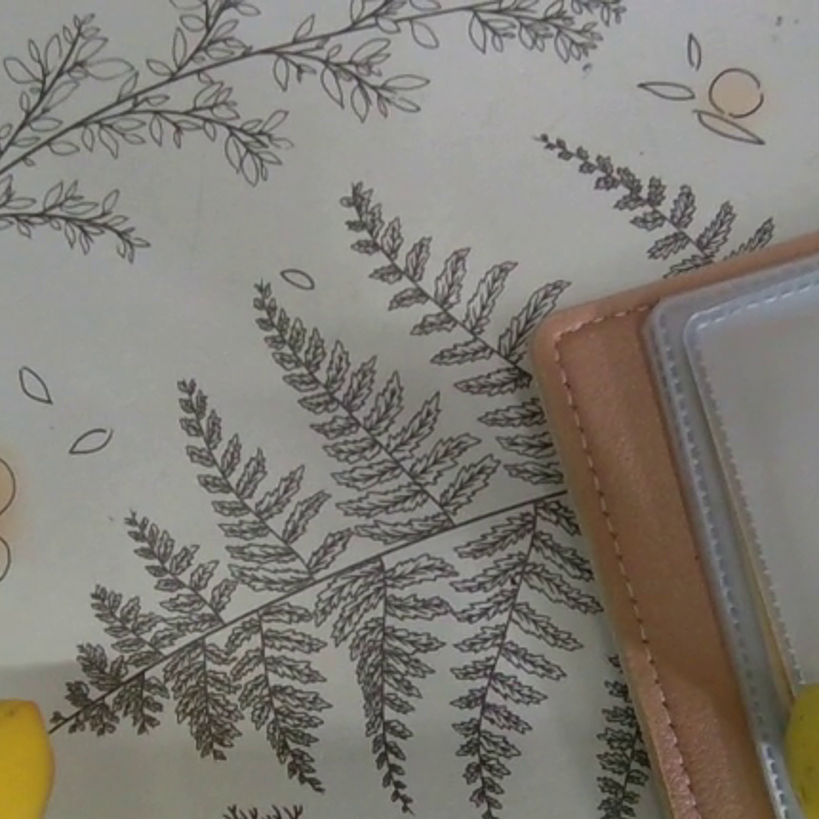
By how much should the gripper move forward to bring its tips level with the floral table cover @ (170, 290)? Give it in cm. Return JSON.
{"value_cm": 4.0}
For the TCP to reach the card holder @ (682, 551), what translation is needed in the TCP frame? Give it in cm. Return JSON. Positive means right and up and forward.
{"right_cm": 3.6, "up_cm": 1.7, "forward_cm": 1.5}
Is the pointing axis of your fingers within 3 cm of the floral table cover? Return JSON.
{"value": false}
